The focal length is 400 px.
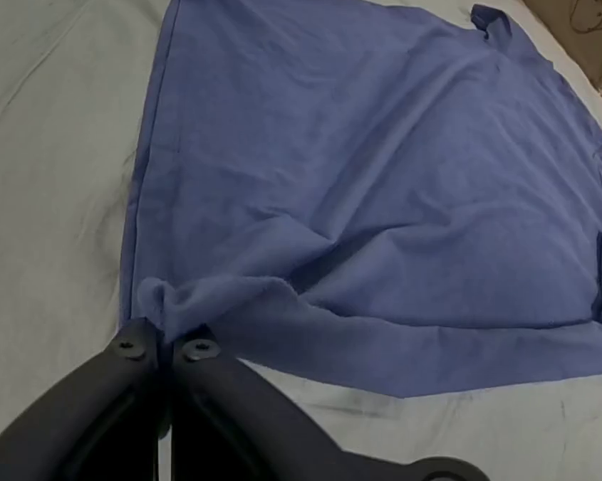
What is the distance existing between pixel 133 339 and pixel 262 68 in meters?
0.281

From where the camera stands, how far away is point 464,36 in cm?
50.0

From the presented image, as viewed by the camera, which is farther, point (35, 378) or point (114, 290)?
point (114, 290)

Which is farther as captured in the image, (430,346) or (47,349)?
(430,346)

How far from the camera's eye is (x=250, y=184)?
0.258 meters

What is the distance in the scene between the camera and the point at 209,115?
274mm

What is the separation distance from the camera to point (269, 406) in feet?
0.259

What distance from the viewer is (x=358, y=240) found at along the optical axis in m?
0.266

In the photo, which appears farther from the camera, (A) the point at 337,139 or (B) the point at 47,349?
(A) the point at 337,139

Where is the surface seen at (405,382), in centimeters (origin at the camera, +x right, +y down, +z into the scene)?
(6.4, 8.2, 22.9)

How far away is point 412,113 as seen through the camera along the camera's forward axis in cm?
34.9

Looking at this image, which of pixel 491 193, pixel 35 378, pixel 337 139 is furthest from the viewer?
pixel 491 193

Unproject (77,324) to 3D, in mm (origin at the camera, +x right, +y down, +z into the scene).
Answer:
(-107, 47, 180)

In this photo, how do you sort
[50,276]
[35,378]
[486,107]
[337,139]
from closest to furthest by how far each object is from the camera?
[35,378]
[50,276]
[337,139]
[486,107]

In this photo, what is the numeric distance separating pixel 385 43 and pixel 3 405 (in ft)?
1.500

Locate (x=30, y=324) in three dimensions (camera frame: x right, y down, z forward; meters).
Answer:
(-0.129, 0.049, 0.170)

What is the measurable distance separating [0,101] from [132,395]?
0.836 ft

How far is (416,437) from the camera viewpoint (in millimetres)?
227

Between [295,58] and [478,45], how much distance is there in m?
0.324

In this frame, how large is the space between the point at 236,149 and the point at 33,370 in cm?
18.7

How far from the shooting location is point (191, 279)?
21.4cm

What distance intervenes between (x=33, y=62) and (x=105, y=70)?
6.1cm

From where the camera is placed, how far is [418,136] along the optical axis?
33.9 centimetres
